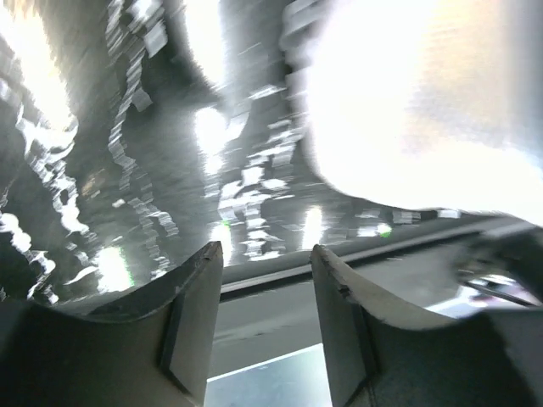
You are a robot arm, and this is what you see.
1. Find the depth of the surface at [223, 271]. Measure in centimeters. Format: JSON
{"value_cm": 29.7}
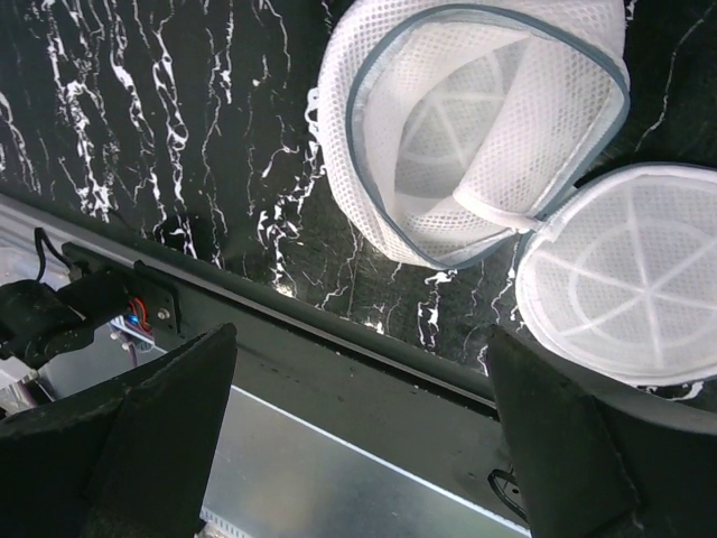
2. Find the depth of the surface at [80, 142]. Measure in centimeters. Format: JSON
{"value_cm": 48.7}
